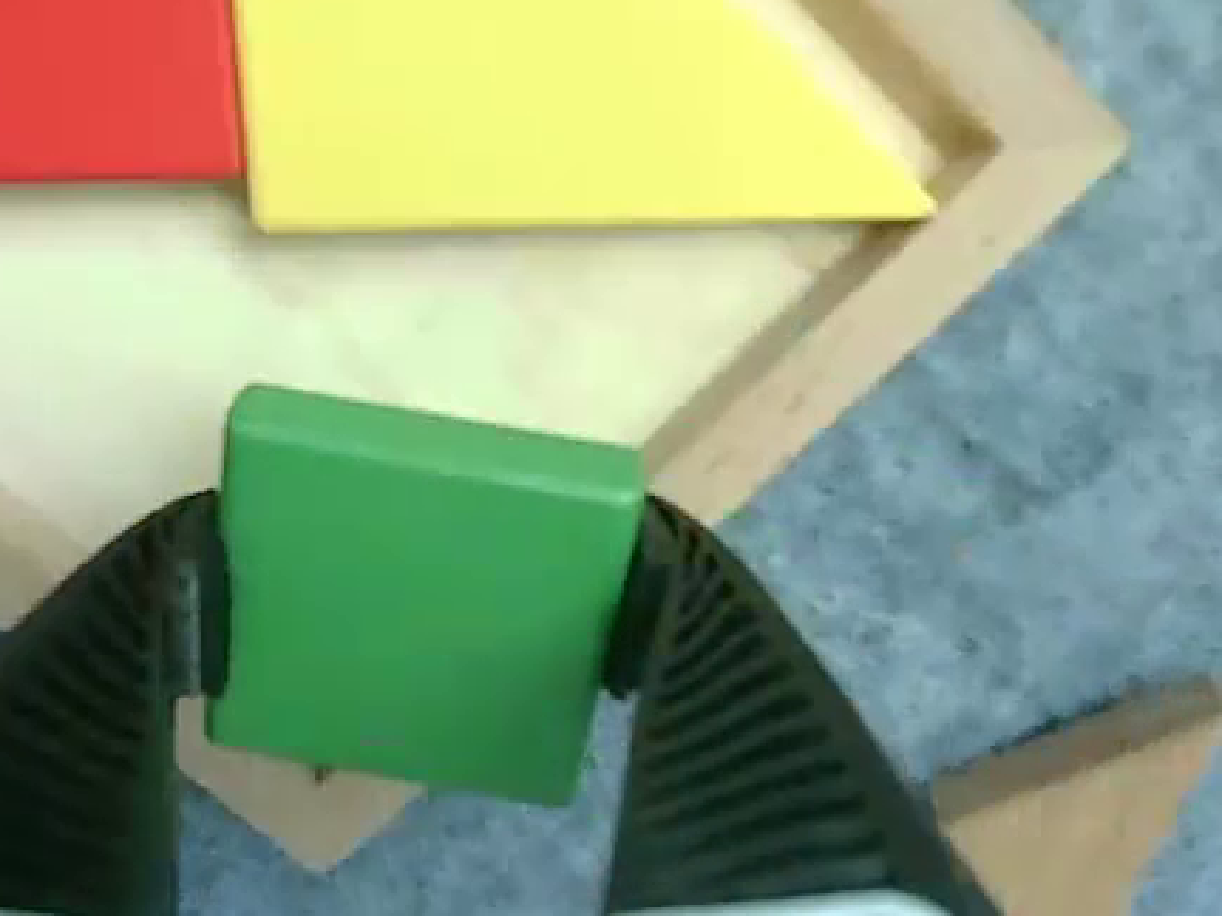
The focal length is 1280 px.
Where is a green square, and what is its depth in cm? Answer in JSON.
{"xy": [426, 562], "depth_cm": 11.4}
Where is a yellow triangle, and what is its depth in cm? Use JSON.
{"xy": [503, 29], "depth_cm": 12.2}
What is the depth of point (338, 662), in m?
0.119
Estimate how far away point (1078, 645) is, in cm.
15.1
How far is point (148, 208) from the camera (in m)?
0.136
